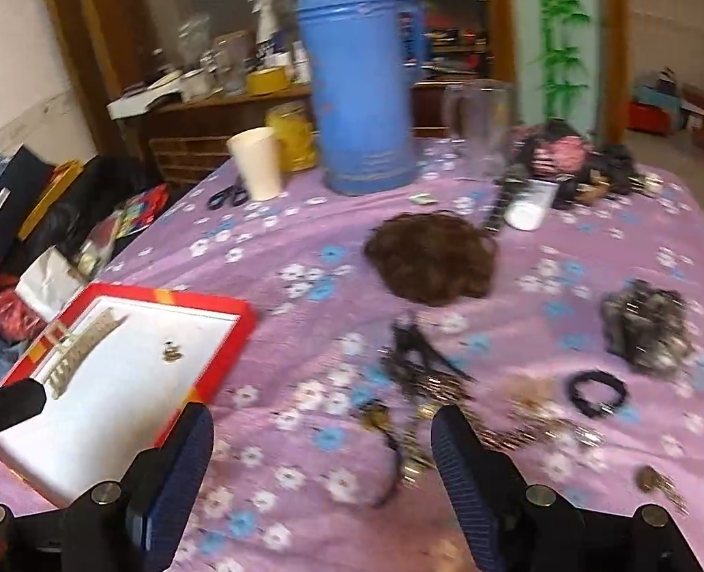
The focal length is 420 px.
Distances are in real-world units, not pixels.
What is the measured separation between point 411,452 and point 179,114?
1171mm

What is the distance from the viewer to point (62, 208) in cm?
100.2

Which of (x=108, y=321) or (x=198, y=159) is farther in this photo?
(x=198, y=159)

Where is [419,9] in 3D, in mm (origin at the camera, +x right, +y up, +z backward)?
(108, 414, -524)

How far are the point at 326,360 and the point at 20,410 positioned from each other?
269 mm

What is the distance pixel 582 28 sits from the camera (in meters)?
0.724

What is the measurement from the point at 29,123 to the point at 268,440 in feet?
5.828

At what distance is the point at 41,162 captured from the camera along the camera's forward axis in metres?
0.969

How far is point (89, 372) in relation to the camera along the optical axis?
39.0cm

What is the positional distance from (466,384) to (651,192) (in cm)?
50.3

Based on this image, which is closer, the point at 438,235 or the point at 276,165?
the point at 438,235

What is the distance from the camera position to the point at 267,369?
37.9 cm

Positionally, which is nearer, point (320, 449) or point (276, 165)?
point (320, 449)

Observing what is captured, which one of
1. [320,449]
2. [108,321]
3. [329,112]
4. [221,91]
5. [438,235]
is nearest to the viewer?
[320,449]

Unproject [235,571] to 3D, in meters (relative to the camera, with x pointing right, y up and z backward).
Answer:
(-0.077, -0.198, -0.233)

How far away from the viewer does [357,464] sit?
11.57 inches

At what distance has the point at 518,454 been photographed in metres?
0.281

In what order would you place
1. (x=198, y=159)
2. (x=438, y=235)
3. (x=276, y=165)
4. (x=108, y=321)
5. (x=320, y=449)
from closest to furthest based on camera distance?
(x=320, y=449) < (x=438, y=235) < (x=108, y=321) < (x=276, y=165) < (x=198, y=159)

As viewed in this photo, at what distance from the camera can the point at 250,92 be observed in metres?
0.960

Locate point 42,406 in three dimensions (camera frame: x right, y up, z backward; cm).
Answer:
(-14.9, -5.8, -15.5)

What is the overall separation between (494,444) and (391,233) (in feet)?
0.742

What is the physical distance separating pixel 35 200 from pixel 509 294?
1.255m

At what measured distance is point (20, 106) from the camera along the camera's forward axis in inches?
47.36
